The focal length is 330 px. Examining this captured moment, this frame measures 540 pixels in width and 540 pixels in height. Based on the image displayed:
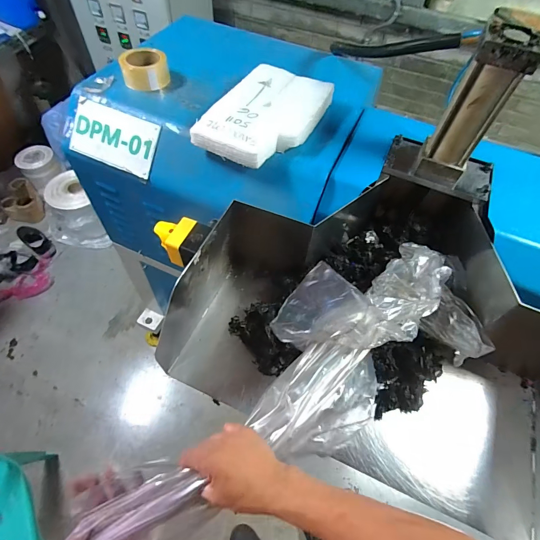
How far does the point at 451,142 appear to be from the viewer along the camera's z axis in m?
0.669

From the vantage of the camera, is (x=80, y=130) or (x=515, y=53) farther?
(x=80, y=130)

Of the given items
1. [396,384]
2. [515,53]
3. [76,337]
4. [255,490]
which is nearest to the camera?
[255,490]

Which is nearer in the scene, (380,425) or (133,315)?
(133,315)

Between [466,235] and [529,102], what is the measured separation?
1345 millimetres

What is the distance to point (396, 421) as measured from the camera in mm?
2135

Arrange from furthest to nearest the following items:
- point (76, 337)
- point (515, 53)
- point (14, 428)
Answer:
point (76, 337), point (14, 428), point (515, 53)

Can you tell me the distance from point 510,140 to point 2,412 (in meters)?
2.851

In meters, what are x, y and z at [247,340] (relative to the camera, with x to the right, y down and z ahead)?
(-0.049, 0.155, 0.733)

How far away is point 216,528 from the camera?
1316 mm

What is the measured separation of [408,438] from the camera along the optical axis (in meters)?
2.079

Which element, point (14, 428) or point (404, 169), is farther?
point (14, 428)

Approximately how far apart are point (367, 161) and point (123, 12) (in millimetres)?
1733

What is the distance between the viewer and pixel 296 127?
70.6cm

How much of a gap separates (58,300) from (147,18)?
4.972ft

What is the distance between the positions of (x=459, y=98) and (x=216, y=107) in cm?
47.6

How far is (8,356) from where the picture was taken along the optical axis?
161.1cm

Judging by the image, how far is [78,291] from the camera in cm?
185.6

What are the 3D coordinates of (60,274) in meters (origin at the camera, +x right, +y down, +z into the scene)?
(-1.189, 0.026, 1.893)

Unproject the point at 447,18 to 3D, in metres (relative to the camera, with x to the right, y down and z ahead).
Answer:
(0.819, -1.157, 1.538)

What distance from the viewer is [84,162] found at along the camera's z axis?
33.86 inches

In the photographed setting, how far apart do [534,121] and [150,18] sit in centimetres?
204.1

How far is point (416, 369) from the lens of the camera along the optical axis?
2.220 feet
